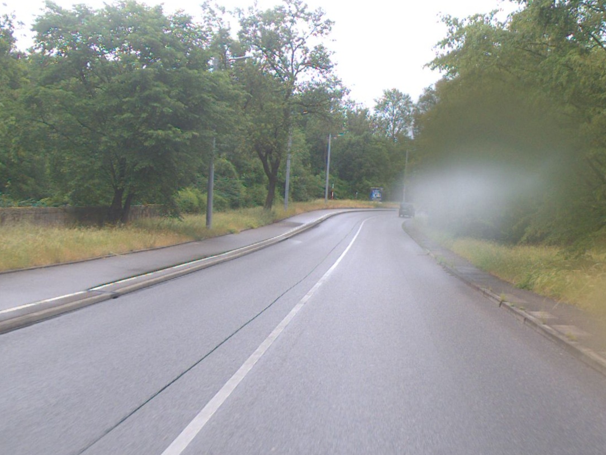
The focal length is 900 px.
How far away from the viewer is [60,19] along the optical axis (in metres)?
41.4

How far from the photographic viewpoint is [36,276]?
19851 millimetres

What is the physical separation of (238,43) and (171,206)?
28.8 m

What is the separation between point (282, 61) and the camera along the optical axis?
68.2m

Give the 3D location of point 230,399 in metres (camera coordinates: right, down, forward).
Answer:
(-0.63, 1.45, 8.10)

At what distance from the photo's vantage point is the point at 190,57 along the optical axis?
46.8 m

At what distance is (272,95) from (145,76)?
109 feet

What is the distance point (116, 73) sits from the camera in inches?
1565

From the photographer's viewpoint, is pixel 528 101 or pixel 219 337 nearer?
pixel 219 337

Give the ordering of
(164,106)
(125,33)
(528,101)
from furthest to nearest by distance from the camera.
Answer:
(125,33) > (164,106) > (528,101)

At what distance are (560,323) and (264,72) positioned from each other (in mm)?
52252

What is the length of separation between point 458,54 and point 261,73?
1611 inches

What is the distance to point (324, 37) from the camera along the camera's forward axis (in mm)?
72158

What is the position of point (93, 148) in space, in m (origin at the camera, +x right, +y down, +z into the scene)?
(-8.98, -3.24, 40.01)

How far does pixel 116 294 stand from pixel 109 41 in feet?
78.6

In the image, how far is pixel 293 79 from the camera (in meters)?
68.1

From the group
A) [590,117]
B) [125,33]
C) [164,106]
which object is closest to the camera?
[590,117]

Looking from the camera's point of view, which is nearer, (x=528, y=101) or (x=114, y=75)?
(x=528, y=101)

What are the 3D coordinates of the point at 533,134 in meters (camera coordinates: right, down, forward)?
(5.96, -2.30, 22.96)

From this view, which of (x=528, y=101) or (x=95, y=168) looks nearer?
(x=528, y=101)

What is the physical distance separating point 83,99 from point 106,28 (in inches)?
128

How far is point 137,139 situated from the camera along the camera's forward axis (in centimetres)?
3960

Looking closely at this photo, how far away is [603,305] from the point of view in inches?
608
